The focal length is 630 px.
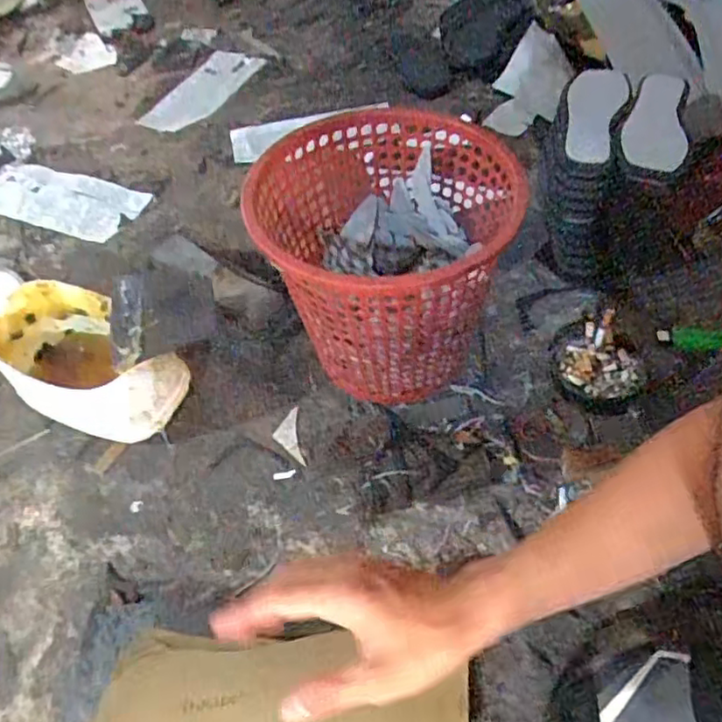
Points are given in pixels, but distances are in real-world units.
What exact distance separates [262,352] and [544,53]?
28.07 inches

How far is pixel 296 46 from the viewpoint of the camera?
1419 millimetres

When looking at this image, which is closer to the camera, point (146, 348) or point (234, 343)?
point (146, 348)

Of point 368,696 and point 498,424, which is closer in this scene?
point 368,696

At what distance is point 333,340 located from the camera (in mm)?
626

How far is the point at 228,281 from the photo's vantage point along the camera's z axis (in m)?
0.776

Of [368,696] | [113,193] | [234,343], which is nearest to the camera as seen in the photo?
[368,696]

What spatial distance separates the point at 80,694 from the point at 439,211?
571 mm

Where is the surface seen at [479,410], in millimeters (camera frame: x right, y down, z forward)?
(130, 54, 696)

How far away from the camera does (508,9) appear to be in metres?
1.268

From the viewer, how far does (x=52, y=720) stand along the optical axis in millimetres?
571

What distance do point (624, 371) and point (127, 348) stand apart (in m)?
0.523

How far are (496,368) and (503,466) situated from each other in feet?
0.403

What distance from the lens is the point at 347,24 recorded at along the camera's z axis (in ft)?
4.076

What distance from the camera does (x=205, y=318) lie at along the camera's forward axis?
73.0 centimetres

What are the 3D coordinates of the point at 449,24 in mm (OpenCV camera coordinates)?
(163, -619, 1125)

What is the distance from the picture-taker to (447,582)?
41.1 centimetres

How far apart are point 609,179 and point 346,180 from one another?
0.340m

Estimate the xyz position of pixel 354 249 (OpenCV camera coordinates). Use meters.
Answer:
(-0.007, -0.128, 0.720)

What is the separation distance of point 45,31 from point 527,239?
4.418ft

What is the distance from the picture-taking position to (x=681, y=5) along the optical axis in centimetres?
106.1

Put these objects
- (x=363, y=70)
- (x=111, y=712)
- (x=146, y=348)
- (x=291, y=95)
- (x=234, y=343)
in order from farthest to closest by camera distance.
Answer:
1. (x=363, y=70)
2. (x=291, y=95)
3. (x=234, y=343)
4. (x=146, y=348)
5. (x=111, y=712)

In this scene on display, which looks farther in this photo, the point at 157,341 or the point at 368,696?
the point at 157,341
